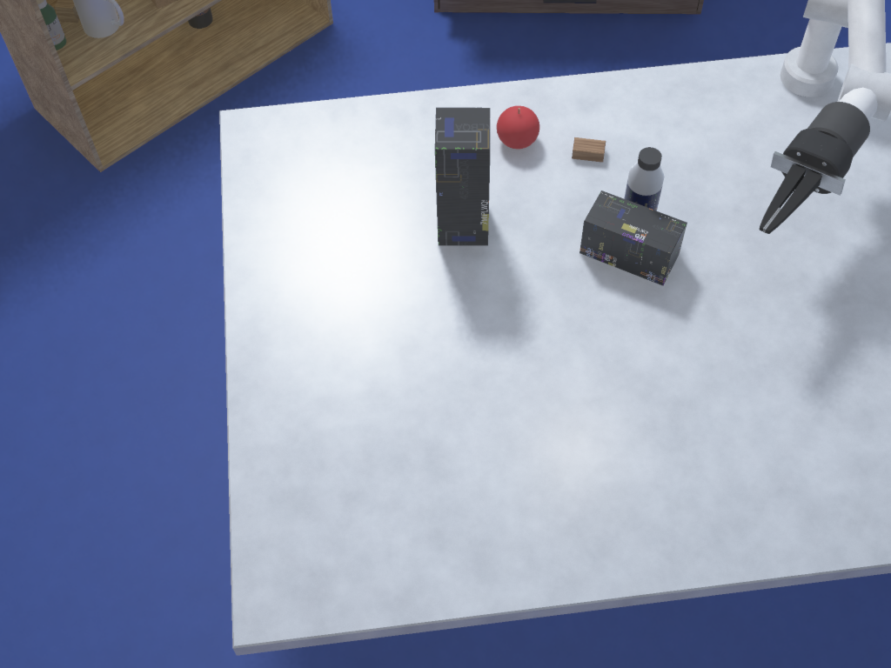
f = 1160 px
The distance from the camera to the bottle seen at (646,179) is 152 centimetres.
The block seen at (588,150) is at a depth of 166 centimetres.
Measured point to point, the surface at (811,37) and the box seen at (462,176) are 59 centimetres apart.
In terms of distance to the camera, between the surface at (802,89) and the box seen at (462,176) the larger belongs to the surface at (802,89).
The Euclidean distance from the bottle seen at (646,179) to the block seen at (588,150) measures 16 centimetres.
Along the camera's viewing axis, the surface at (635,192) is 154 centimetres out.
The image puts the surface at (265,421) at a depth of 145 centimetres.
